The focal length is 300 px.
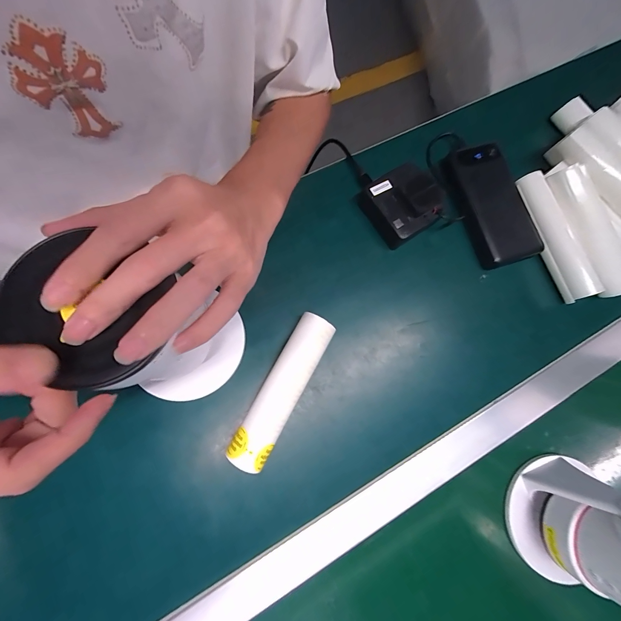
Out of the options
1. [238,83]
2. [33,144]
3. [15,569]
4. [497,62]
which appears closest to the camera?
[33,144]

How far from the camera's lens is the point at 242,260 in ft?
0.599

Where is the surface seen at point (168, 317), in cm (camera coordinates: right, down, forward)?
(-7.0, 0.3, 14.6)

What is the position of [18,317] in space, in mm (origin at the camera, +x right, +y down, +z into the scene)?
(-146, 3, 148)

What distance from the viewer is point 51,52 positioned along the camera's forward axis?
0.157 meters

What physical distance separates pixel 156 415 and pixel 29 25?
295mm

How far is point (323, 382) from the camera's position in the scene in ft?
1.064

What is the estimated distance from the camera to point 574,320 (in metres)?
0.346

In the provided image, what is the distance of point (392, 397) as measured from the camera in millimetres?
319

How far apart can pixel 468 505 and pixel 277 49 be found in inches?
37.22

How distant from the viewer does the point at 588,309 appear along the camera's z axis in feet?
1.127

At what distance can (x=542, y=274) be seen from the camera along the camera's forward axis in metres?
0.361

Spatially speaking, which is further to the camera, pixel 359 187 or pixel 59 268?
pixel 359 187

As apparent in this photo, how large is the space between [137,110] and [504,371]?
1.366ft

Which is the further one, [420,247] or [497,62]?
[497,62]

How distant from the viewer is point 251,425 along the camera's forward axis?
11.00 inches

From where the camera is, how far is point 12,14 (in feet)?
0.459

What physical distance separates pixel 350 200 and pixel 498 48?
85.1 centimetres

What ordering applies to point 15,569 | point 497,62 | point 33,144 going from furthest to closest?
1. point 497,62
2. point 15,569
3. point 33,144

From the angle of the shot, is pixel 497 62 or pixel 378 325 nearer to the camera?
pixel 378 325

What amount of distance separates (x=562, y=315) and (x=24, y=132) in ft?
1.708

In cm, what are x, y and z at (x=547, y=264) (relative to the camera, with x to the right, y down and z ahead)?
(28.5, -5.5, 35.6)

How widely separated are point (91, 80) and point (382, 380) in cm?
33.6
